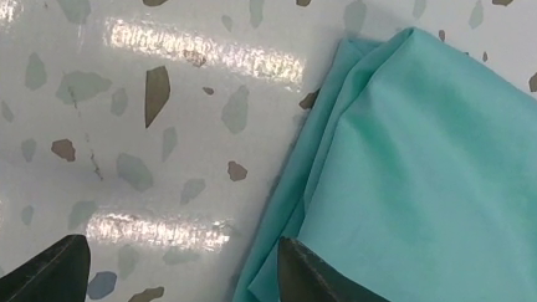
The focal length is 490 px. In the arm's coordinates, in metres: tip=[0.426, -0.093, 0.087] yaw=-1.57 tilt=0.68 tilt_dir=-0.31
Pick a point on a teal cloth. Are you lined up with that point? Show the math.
Teal cloth: at (433, 183)
Spot straight below the gripper: (147, 187)
Offset right in the picture ≈ 0.139 m
Offset up in the picture ≈ -0.002 m
Picture right, in the arm's axes = (cos(yaw), sin(yaw)) = (cos(-1.57), sin(-1.57)) = (0.001, -1.000)
Picture up, in the arm's axes = (-sin(yaw), cos(yaw)) = (1.000, 0.001)
Move = offset right × picture right + offset up × picture up = 0.139 × (0.001, -1.000) + (-0.002) × (1.000, 0.001) = (-0.002, -0.139) m
Target = tip + move = (0.426, -0.093) + (-0.002, -0.139) = (0.424, -0.232) m
Distance to move = √((-0.002)² + (-0.139)²) = 0.139 m
Lined up (within 0.02 m)? 0.139 ≥ 0.02, so no
